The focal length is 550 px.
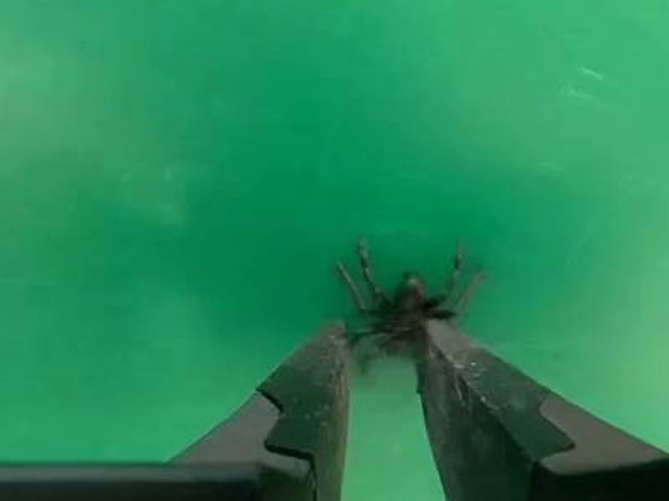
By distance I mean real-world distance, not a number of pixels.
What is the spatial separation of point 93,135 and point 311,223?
43mm

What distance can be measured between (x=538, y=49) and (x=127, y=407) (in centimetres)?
10.8

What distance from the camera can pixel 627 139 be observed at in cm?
10.2

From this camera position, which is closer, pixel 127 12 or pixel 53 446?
pixel 127 12

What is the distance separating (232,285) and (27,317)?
0.043 metres

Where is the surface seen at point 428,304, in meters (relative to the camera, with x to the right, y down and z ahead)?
(0.019, 0.011, 0.110)

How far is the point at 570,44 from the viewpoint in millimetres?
97

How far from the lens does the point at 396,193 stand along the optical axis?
10.5 cm

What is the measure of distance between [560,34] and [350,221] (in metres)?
0.050

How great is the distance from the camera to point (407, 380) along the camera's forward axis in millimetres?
116

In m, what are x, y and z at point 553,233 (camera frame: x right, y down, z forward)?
(0.043, -0.003, 0.107)

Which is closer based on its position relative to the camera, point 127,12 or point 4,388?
point 127,12

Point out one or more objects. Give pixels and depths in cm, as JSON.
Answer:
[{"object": "black spider trinket", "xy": [402, 309], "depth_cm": 10.8}]

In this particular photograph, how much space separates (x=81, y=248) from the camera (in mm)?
108

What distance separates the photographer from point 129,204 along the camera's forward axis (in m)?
0.106

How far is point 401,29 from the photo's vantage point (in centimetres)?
9.7

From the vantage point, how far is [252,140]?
4.03 inches
